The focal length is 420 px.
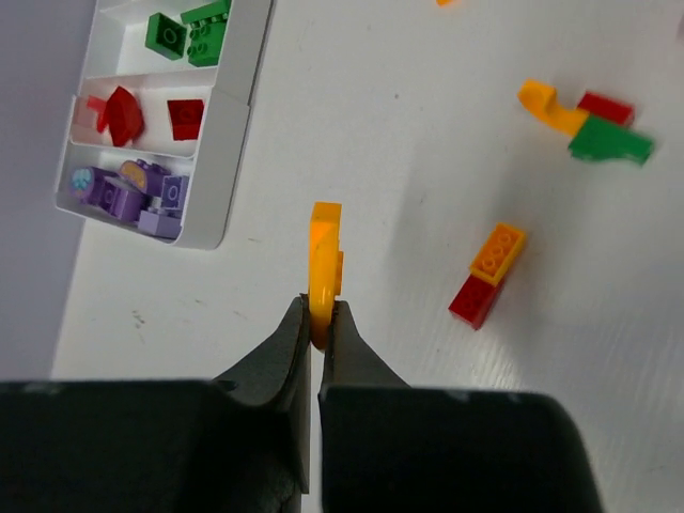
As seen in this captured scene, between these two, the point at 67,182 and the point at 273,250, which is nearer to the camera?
the point at 273,250

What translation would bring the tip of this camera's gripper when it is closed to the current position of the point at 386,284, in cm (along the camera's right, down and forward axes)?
(3.6, -0.1, 12.8)

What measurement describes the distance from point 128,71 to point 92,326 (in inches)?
11.61

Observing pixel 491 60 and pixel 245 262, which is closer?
pixel 491 60

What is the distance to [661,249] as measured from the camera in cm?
20.0

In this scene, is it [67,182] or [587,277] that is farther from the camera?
[67,182]

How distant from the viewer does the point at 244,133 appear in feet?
1.203

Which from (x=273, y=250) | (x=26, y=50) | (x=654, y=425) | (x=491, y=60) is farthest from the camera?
(x=26, y=50)

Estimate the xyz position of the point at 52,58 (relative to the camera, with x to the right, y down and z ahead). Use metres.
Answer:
(-0.330, -0.230, 0.474)

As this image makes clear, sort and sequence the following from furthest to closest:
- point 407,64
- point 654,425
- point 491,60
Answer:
point 407,64
point 491,60
point 654,425

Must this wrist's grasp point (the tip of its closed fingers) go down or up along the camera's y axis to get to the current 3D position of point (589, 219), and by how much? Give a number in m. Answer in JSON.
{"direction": "up", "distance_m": 0.038}

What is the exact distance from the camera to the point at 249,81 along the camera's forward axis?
0.367m

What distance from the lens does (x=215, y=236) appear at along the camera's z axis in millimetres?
366

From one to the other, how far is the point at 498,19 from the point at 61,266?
1.789 ft

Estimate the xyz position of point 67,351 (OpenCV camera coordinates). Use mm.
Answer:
(-324, 109, 491)

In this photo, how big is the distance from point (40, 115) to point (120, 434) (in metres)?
0.584

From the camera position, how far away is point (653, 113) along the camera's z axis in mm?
207

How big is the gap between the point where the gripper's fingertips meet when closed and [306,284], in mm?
164

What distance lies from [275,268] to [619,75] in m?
0.250

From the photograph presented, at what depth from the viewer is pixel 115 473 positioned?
0.098 ft

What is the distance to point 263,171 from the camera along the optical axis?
1.139 ft

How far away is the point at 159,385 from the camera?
3.5cm

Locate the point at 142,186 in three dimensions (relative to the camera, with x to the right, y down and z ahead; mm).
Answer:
(-191, -70, 401)

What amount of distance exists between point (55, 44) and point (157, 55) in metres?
0.133

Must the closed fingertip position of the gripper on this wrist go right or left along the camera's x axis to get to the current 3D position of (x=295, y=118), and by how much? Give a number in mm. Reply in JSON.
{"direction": "left", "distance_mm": 30}

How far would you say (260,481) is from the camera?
0.182ft

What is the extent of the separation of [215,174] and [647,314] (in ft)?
1.025
